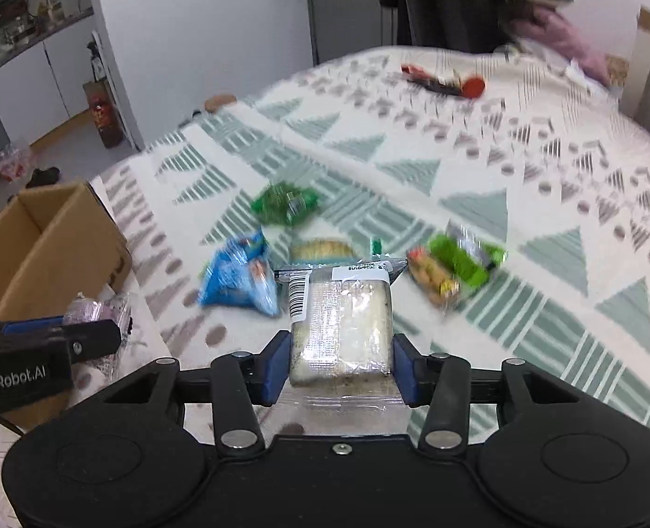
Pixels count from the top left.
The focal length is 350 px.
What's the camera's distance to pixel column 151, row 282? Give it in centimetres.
28.8 cm.

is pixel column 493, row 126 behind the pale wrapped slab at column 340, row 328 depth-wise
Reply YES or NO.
YES.

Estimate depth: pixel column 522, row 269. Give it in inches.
9.4 in.

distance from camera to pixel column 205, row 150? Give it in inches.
17.1 in.

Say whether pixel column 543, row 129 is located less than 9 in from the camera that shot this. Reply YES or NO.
NO.

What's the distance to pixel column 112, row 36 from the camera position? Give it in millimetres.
902 mm.

